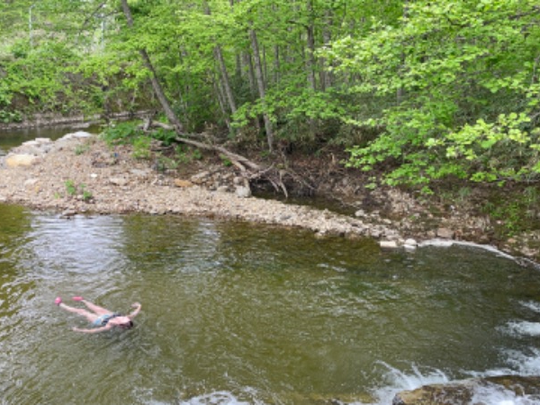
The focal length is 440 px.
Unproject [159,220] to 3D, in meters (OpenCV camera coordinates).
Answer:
(-2.94, 0.49, 11.73)

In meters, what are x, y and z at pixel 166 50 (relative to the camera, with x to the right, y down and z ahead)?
(-3.64, -5.36, 15.55)

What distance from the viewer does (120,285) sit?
8.07 metres

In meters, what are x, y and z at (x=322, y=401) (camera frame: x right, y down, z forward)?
(0.63, 2.38, 5.25)

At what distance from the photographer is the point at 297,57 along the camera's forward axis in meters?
16.1

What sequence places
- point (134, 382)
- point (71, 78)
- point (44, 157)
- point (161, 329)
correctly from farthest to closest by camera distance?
point (71, 78)
point (44, 157)
point (161, 329)
point (134, 382)

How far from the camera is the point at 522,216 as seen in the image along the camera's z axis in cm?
1085

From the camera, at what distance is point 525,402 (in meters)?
5.06

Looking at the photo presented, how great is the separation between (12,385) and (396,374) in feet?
16.0

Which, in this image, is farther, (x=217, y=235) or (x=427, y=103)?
(x=217, y=235)

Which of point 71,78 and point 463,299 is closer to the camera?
point 463,299

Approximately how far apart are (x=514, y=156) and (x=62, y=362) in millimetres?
9461

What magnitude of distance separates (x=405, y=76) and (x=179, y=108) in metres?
13.6

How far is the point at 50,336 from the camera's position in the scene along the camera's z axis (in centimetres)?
651

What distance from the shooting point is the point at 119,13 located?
48.8ft

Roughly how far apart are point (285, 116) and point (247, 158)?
110 inches

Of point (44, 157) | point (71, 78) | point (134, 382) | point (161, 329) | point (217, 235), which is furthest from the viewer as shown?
point (71, 78)

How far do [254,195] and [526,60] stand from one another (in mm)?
8444

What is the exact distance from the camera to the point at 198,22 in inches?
477

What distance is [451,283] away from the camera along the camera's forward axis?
838cm

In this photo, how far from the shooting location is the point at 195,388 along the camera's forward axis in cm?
551

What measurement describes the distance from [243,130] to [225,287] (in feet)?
30.6

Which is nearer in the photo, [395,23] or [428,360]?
[428,360]
